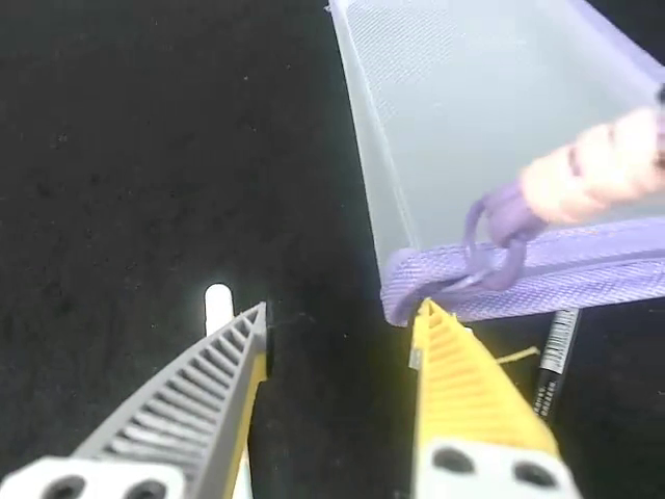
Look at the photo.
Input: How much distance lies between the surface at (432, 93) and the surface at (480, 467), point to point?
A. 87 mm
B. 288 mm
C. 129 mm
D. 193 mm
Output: D. 193 mm
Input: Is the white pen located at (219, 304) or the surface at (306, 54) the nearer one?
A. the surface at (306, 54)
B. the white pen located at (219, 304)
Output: B. the white pen located at (219, 304)
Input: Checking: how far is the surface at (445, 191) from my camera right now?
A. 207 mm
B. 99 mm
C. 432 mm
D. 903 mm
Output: A. 207 mm
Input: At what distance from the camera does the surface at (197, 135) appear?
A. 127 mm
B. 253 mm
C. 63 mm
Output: B. 253 mm
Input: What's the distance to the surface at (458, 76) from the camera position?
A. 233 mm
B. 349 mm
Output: A. 233 mm
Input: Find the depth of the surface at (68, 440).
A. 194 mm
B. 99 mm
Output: A. 194 mm
